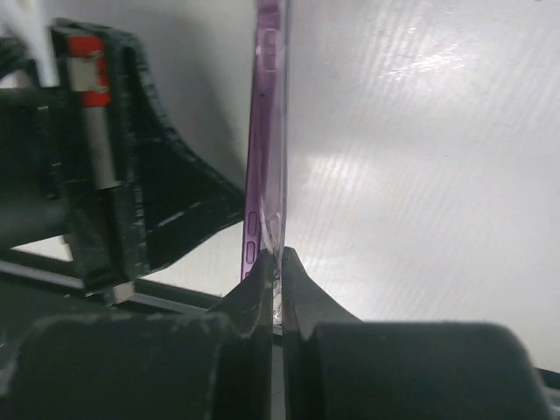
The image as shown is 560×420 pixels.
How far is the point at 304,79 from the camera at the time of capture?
0.579 feet

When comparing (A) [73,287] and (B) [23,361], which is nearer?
(B) [23,361]

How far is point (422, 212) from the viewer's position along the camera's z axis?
0.673 ft

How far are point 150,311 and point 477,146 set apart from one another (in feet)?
0.840

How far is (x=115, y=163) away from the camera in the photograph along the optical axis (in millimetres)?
121

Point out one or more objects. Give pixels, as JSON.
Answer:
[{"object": "purple phone", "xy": [265, 131]}, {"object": "clear phone case", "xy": [280, 175]}]

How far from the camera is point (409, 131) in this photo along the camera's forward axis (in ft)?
0.600

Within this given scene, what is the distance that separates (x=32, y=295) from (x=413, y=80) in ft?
1.057

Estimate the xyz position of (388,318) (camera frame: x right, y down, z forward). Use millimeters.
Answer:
(80, 78, 250)

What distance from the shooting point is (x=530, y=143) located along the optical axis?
178 mm

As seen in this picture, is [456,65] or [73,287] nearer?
[456,65]

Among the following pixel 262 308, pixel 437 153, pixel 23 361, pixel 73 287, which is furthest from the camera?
pixel 73 287

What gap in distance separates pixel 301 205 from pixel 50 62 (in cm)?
14.5

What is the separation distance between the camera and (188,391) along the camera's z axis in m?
0.030

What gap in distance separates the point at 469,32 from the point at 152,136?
150mm

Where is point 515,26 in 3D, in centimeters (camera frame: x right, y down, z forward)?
(10.7, -8.3, 15.4)

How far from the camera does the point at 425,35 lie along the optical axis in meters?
0.160

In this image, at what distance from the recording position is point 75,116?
105mm
